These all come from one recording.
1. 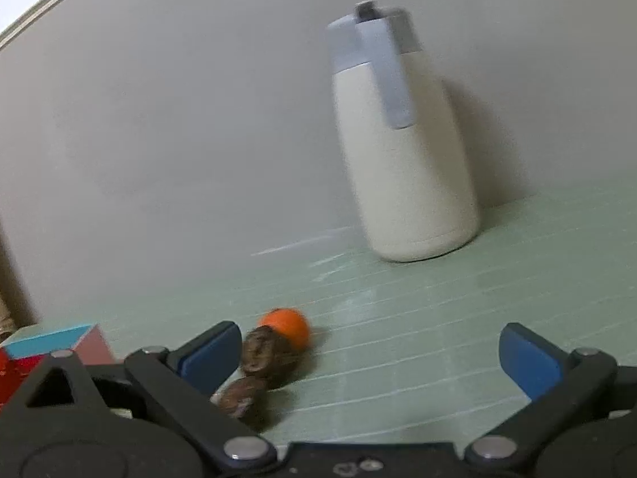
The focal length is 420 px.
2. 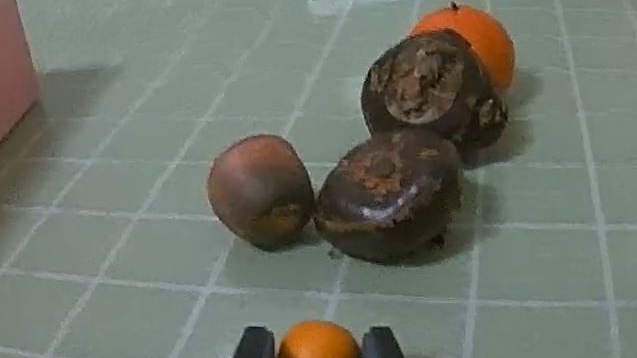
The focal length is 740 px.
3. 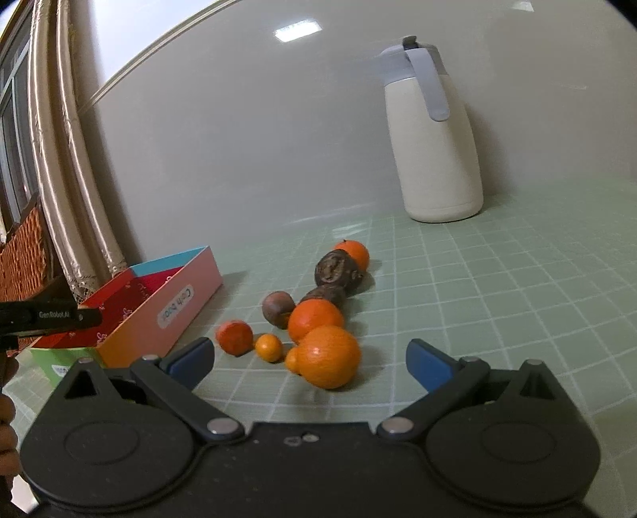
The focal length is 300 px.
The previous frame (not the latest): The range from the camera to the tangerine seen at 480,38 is 25 cm.
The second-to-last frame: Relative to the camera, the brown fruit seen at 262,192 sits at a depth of 20 cm.
